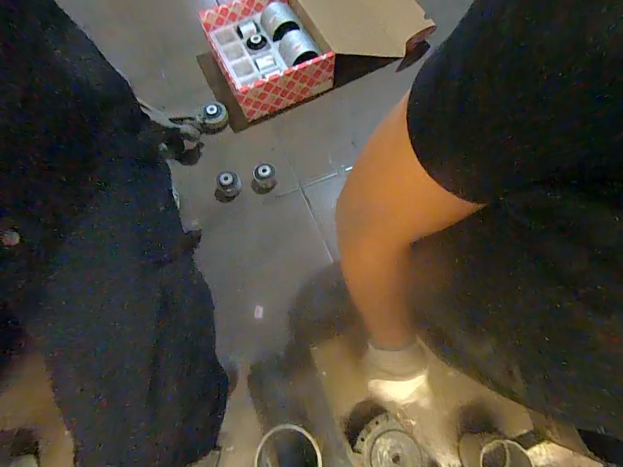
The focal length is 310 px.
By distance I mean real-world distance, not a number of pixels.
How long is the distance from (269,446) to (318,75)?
706 mm

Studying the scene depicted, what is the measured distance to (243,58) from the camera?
27.73 inches

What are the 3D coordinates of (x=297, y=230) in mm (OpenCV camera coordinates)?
(-29, -7, 638)

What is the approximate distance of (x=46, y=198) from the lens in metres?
0.51

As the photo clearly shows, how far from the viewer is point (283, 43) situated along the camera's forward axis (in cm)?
68.5

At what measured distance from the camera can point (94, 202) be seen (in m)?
0.55

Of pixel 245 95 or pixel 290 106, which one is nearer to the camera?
pixel 245 95

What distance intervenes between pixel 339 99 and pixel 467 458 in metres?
0.75

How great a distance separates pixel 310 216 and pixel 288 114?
0.902 ft

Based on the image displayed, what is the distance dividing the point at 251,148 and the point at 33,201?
1.387ft

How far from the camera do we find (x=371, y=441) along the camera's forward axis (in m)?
0.49

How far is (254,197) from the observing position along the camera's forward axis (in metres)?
0.64

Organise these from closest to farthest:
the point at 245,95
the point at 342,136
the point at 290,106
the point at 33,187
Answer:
the point at 33,187
the point at 245,95
the point at 290,106
the point at 342,136

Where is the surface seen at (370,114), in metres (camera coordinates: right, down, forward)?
(0.150, -0.303, 0.793)

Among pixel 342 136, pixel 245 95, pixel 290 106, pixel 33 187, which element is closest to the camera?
pixel 33 187

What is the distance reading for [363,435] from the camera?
0.48 meters

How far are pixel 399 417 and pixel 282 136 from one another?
25.02 inches

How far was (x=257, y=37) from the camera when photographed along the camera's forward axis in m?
0.71

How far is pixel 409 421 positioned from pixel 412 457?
0.05 meters

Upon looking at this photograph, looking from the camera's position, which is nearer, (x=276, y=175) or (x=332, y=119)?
(x=276, y=175)

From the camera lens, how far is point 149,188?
0.59m

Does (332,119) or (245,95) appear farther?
(332,119)

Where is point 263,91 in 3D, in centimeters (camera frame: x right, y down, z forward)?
(-10.3, -30.2, 66.2)
